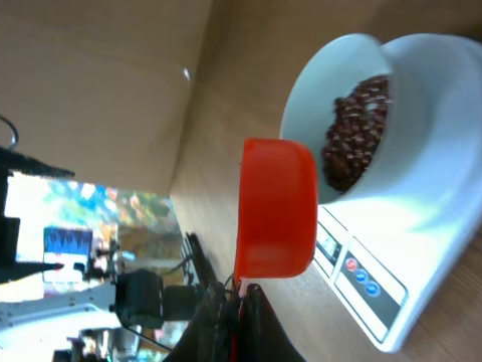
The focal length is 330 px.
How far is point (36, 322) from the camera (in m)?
0.49
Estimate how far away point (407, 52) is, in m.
0.23
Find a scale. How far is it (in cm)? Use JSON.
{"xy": [399, 226], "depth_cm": 23.2}
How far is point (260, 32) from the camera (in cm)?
57.6
